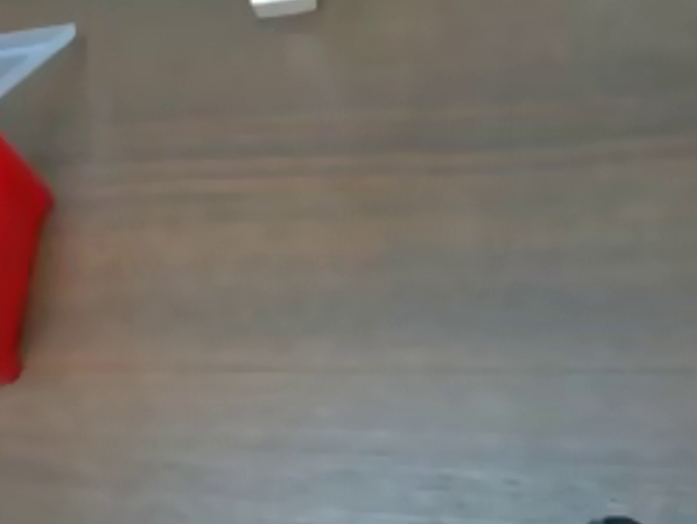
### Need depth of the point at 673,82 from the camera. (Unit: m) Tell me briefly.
The camera is 0.325 meters from the point at 673,82.

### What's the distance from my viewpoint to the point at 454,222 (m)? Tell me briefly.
Somewhere near 0.318 meters.

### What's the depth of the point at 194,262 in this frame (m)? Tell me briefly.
Estimated at 0.330 meters.

